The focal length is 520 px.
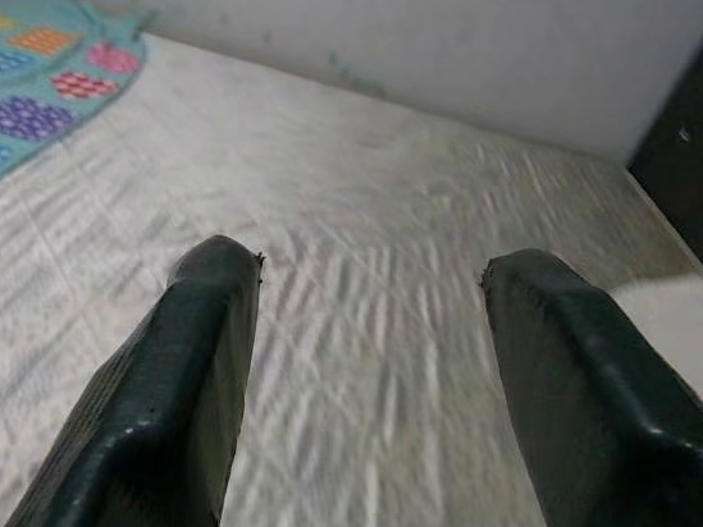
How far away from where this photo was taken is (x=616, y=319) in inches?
2.86

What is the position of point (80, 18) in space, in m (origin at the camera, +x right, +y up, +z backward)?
(-0.684, 0.618, -1.259)

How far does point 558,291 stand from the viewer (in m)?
0.080

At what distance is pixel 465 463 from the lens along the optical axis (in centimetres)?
56.9

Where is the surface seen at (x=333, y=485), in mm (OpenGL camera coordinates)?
(-18, -211, -506)

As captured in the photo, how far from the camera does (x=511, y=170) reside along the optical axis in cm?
123.0

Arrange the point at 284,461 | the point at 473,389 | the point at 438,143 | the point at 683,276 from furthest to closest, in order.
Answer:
the point at 438,143 > the point at 683,276 > the point at 473,389 > the point at 284,461

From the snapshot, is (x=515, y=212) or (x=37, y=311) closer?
(x=37, y=311)

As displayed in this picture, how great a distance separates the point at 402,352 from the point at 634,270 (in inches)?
22.88

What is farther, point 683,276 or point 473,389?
point 683,276

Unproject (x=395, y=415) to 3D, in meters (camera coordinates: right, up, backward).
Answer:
(0.048, -0.168, -0.591)

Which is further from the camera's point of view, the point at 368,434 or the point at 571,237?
the point at 571,237

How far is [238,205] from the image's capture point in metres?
0.832

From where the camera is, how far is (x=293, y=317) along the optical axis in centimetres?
66.7

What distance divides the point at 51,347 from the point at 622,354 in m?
0.593

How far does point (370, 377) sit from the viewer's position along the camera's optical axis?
62.3 centimetres

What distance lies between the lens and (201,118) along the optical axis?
1.042m

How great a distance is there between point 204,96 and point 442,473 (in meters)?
0.927

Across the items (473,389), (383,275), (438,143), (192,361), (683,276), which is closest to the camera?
(192,361)

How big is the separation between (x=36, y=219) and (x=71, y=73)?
1.693 feet

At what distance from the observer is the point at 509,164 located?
4.111ft

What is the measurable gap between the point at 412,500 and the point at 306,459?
0.360 feet

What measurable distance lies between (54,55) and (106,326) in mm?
808
